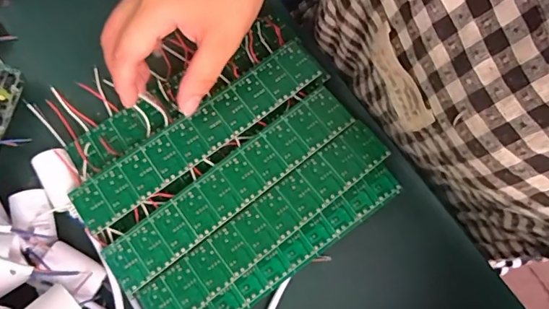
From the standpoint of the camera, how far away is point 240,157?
1.099 ft

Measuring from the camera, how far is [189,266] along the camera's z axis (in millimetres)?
318

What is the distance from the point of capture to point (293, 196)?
0.33 meters

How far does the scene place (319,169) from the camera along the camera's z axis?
332mm

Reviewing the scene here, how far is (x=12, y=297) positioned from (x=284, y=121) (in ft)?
0.73

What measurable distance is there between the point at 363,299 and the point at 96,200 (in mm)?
207

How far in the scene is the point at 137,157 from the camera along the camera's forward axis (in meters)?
0.33

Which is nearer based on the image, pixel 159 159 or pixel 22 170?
pixel 159 159

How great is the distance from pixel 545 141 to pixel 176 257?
23.4cm

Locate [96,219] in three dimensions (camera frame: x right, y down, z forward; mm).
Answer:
(-124, 45, 319)

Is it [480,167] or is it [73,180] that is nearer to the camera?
[480,167]

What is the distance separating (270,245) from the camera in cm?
31.7

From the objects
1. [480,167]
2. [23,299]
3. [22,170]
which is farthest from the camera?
[22,170]

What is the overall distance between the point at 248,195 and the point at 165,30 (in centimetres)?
12.5

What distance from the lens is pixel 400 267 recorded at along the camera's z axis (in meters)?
0.34

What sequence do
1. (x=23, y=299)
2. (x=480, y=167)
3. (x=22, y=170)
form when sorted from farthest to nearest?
(x=22, y=170) → (x=23, y=299) → (x=480, y=167)

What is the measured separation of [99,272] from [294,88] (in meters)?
0.19

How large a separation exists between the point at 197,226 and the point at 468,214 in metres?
0.20

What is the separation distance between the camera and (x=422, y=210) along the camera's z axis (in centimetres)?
34.7

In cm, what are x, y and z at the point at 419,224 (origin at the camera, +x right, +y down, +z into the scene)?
(11.0, 5.4, 34.6)

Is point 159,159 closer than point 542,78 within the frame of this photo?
No

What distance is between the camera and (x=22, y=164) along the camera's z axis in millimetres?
367

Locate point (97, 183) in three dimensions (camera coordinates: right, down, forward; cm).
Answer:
(-12.7, 2.1, 32.8)
